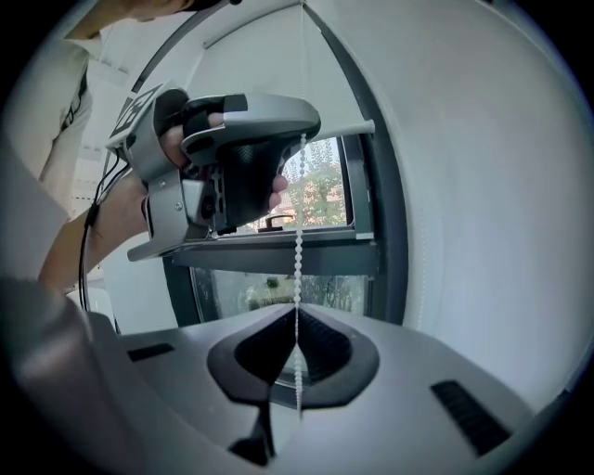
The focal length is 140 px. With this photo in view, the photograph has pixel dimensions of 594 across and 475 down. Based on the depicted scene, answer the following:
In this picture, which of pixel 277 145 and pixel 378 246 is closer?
pixel 277 145

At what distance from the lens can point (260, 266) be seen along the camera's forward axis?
1.077ft

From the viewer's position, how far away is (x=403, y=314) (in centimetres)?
18.7

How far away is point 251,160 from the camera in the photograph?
0.127m

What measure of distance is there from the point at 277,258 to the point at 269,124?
0.261 m

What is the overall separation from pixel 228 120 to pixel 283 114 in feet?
0.153

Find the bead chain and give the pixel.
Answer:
(298, 250)

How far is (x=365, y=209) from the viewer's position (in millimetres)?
242

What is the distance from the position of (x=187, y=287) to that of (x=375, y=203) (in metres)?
0.750

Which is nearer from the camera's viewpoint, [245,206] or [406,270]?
[245,206]

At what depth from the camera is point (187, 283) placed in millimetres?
510

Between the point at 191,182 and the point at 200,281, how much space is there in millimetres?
638

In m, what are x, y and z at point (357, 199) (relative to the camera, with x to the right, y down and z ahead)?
(0.113, -0.063, 0.246)

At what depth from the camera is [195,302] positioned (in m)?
0.526

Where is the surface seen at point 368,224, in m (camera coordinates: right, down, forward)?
(0.129, -0.016, 0.241)

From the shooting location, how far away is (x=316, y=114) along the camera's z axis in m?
0.110

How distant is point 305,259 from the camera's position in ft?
0.969

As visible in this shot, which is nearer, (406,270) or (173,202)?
(173,202)
